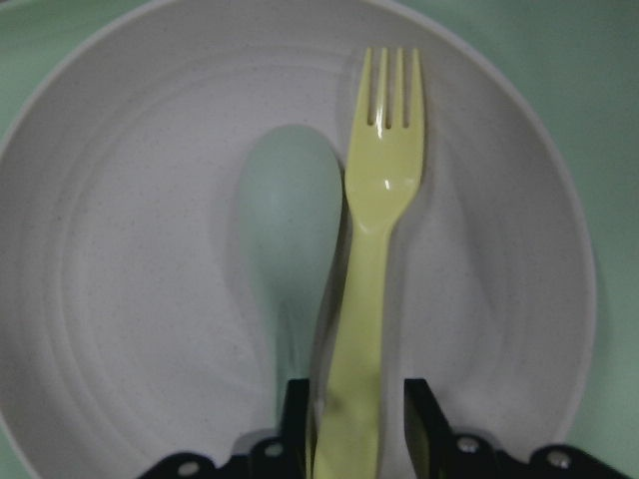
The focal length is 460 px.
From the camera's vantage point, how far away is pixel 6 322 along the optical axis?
0.160 meters

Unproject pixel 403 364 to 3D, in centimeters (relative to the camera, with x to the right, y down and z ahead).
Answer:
(3.0, 4.4, 16.6)

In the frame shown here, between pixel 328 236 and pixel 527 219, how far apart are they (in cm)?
6.3

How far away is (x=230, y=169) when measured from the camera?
0.167 metres

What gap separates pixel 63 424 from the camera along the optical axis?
0.166m

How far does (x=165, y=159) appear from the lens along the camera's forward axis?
167mm

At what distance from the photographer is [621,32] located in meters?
0.155

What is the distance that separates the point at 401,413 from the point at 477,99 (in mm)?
110

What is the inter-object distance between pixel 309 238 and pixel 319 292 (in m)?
0.019

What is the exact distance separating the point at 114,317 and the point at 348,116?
11.4cm

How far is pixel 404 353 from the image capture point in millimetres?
166

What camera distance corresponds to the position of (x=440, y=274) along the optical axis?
0.533ft

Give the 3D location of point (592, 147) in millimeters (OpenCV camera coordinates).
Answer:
(93, -32, 158)

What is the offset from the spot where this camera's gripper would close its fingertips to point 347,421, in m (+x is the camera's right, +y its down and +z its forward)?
(-0.003, 0.004, -0.003)

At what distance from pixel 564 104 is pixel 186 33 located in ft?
0.421

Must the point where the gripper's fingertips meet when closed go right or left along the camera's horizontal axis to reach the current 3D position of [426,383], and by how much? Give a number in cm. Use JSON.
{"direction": "right", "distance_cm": 2.3}

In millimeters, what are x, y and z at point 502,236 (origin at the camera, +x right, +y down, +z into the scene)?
(60, -2, 152)

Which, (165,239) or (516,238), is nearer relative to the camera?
(516,238)

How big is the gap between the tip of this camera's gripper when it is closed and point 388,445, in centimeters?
2.2

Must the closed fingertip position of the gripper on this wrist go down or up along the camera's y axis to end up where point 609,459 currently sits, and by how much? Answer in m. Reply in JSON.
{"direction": "down", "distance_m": 0.019}

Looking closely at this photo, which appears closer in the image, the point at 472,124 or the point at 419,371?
the point at 472,124

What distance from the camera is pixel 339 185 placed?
159 millimetres

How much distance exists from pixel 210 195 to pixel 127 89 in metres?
0.044

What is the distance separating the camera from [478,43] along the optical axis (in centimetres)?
16.0
